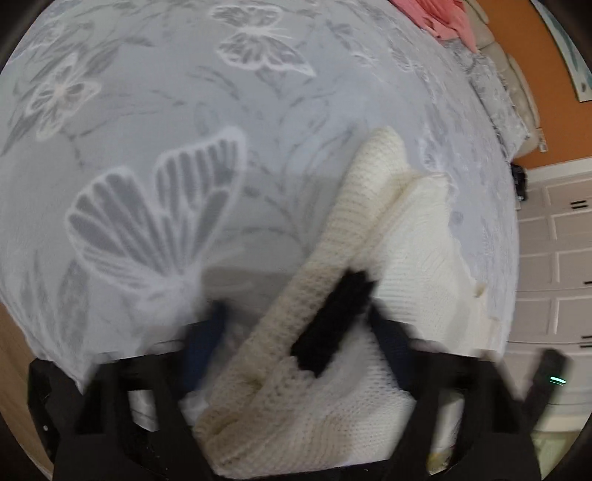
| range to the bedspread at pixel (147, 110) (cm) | 9.1 |
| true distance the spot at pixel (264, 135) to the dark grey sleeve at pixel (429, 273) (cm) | not in view |
